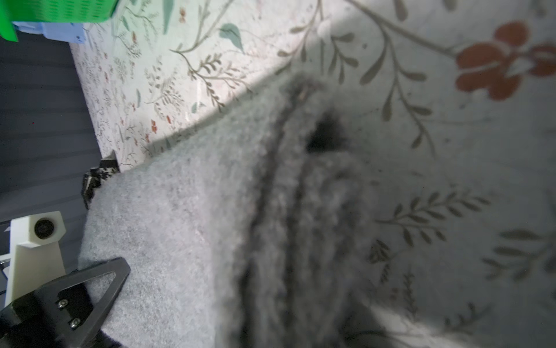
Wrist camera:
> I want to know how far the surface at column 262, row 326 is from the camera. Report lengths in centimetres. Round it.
About 6 centimetres.
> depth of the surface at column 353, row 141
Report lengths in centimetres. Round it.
About 9 centimetres.
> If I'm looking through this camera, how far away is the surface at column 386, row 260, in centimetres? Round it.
About 9 centimetres.
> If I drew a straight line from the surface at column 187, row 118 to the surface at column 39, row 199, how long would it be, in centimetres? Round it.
About 62 centimetres.
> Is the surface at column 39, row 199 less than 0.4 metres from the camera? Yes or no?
No.
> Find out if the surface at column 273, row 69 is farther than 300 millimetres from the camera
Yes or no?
No.
